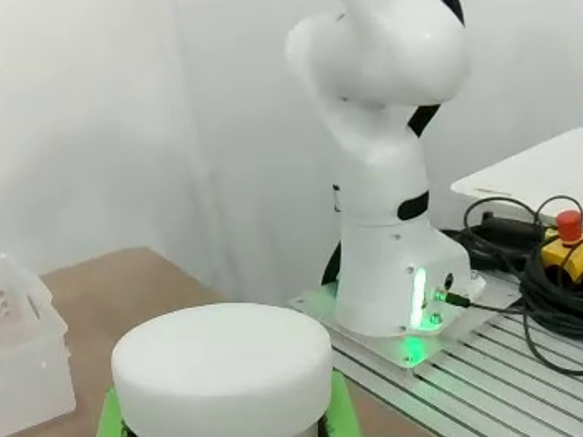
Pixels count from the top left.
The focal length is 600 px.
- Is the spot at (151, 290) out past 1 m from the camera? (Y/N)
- N
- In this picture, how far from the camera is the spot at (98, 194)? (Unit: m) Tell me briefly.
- 1.342 m.
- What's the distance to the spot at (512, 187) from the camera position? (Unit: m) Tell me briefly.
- That's 1.228 m.
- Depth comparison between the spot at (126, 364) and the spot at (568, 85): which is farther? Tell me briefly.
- The spot at (568, 85) is further.
